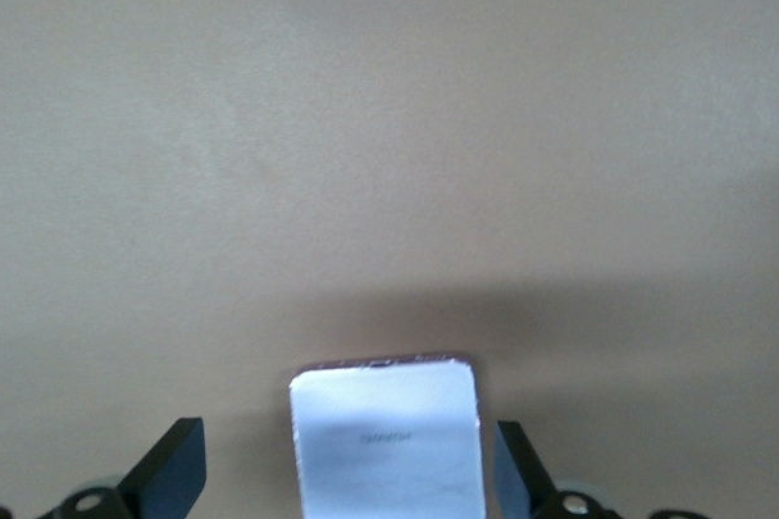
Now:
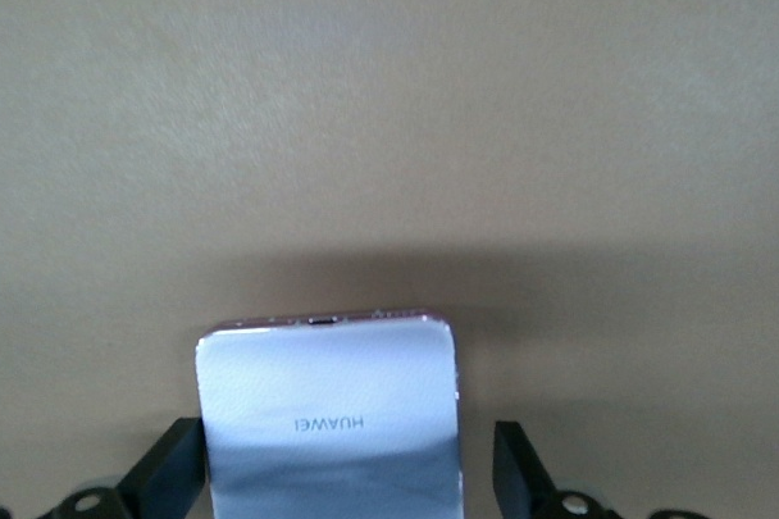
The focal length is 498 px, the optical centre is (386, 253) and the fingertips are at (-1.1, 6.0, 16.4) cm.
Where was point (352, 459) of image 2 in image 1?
[402, 464]
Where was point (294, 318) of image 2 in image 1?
[359, 361]
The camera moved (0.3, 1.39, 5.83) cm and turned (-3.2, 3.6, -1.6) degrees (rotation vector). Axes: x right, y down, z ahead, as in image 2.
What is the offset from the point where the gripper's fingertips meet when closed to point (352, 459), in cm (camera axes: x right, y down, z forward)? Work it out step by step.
Same point in image 1: (402, 464)
Lens distortion: small
Corrected for the turn = (402, 464) rotated by (3.2, -3.6, 1.6) degrees = (365, 432)
Shift in y = 432 - 459 = -27 px
Pixels from centre = 432 - 253 = 179 px
Depth = (focal length × move down - pixels from centre × move ahead) / shift = (498 × 1.39 - 179 × 5.83) / (-27) = (692.22 - 1043.57) / (-27) = -351.35 / (-27) = 13.0 cm
Right of the camera = (x - centre x) × depth / focal length = (352 - 386) × 13.0 / 498 = -0.9 cm
Down from the camera = (y - centre y) × depth / focal length = (459 - 253) × 13.0 / 498 = 5.4 cm
Offset = (right, down, depth) - fingertips = (-0.9, 5.4, 13.0) - (-1.1, 6.0, 16.4) = (0.2, -0.6, -3.4) cm
Between the fingers? maybe
